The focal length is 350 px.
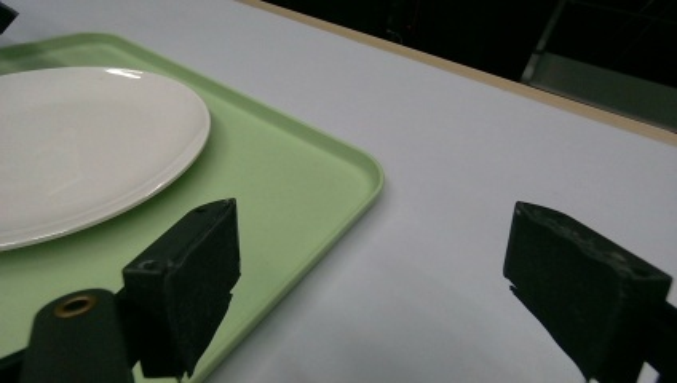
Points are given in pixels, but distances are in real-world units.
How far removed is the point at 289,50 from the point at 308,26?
3.59 inches

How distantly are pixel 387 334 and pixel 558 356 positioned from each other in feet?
0.283

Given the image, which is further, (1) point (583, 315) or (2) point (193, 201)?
(2) point (193, 201)

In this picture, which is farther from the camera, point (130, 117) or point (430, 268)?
point (130, 117)

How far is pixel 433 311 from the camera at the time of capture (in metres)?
0.186

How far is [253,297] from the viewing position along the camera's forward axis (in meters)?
0.178

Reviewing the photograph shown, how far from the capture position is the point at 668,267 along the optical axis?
0.726 ft

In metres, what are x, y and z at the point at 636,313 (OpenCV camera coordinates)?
(0.053, 0.022, 0.061)

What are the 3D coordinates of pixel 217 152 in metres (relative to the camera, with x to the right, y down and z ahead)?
(-0.089, -0.029, 0.259)

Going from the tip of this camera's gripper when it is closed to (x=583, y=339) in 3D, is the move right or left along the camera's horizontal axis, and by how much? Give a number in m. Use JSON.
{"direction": "right", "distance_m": 0.040}

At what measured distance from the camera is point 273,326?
17.4 centimetres

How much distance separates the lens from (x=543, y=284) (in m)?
0.080

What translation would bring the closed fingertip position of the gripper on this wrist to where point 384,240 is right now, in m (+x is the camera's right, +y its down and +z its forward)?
(0.020, 0.024, 0.108)

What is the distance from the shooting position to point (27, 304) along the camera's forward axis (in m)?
0.167

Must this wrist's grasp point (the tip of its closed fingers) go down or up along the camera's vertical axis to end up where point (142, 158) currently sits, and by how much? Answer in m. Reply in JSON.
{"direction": "up", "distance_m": 0.029}

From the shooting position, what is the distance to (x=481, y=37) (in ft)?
4.825

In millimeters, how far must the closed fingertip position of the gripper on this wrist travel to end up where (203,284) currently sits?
55

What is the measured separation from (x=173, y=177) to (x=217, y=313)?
0.498ft

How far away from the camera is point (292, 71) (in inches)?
14.88

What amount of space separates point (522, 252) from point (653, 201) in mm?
272

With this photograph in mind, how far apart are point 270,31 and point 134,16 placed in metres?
0.179

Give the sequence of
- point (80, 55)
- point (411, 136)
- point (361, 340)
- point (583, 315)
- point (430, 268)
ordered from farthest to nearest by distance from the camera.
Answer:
point (80, 55) > point (411, 136) > point (430, 268) > point (361, 340) > point (583, 315)

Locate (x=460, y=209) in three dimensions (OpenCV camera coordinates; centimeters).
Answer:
(8.7, 1.3, 24.5)

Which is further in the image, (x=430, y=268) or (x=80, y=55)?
(x=80, y=55)

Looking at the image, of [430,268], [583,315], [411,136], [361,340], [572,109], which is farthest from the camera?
[572,109]

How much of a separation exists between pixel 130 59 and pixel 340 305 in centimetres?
33.4

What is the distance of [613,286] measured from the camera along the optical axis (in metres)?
0.062
